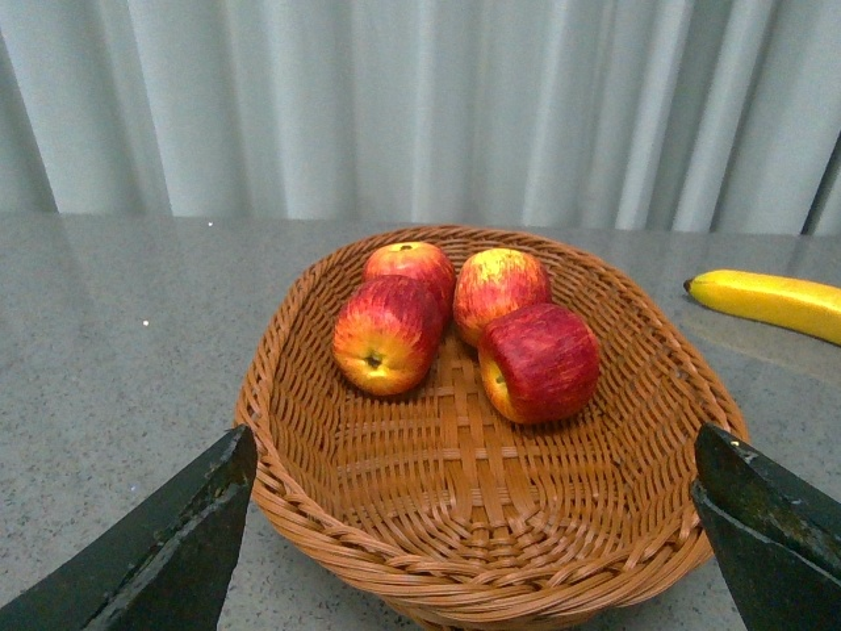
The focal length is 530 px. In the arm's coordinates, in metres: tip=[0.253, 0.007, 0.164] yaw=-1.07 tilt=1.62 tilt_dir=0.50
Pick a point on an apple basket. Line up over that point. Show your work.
Apple basket: at (434, 579)
Where the gripper would land: below the image
Gap right in the image ≈ -0.002 m
Gap up in the image ≈ 0.030 m
Image right, in the arm's axes = (cos(yaw), sin(yaw)) = (cos(-1.07), sin(-1.07)) = (0.480, -0.877)
Image up, in the arm's axes = (-sin(yaw), cos(yaw)) = (0.877, 0.480)
Move = gap right × image right + gap up × image up = -0.002 × (0.480, -0.877) + 0.030 × (0.877, 0.480) = (0.025, 0.016) m
New position = tip + move = (0.253, 0.007) + (0.025, 0.016) = (0.278, 0.023) m
Distance to move = √(0.025² + 0.016²) = 0.030 m
Lined up before moving (within 0.02 m)? 0.030 ≥ 0.02, so no
